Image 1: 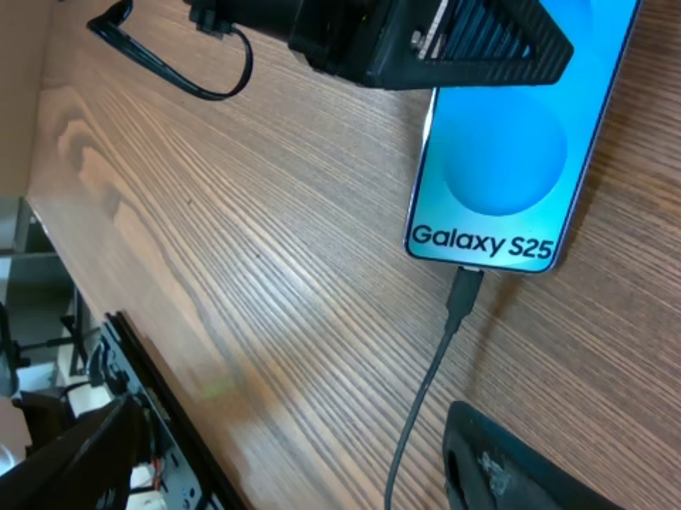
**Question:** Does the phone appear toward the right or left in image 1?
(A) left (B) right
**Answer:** (B)

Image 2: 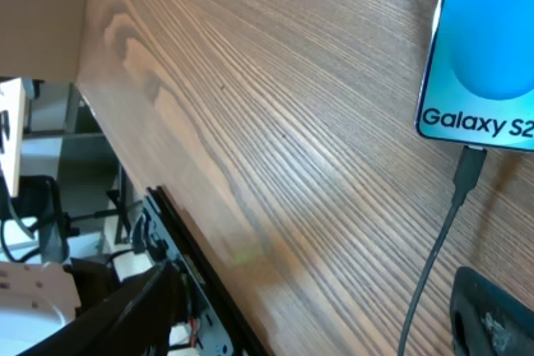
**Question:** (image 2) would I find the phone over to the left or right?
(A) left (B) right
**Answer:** (B)

